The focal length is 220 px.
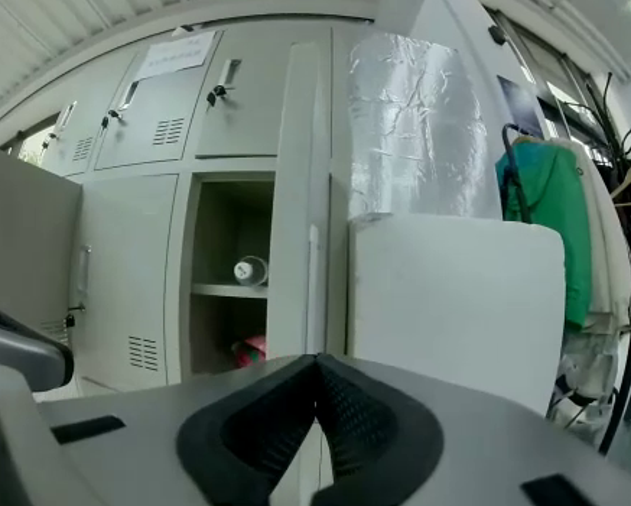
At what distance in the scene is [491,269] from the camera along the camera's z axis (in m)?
0.32

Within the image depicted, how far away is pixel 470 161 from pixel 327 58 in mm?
440

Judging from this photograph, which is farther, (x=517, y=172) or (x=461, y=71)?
(x=517, y=172)

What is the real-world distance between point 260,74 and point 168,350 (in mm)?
589

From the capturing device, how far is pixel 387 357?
0.30 metres

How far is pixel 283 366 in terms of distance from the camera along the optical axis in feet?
0.32

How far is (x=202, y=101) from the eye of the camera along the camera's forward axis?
38.2 cm

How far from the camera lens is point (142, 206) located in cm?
35.8

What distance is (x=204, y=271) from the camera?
451 millimetres

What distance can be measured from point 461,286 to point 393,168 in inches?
10.32

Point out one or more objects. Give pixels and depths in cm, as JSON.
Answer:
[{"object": "open locker door", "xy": [301, 169], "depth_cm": 12.5}]

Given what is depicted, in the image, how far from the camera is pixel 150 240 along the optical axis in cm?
35.3

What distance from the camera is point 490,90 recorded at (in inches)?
33.64

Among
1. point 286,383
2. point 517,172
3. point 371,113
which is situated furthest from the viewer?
point 517,172

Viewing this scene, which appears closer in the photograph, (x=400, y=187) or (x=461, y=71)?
(x=400, y=187)

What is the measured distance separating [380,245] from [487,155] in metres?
0.49

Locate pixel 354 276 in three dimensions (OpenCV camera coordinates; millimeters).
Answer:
(58, 36, 320)

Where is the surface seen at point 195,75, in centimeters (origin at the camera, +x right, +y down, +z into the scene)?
(-28.6, -41.4, 38.7)
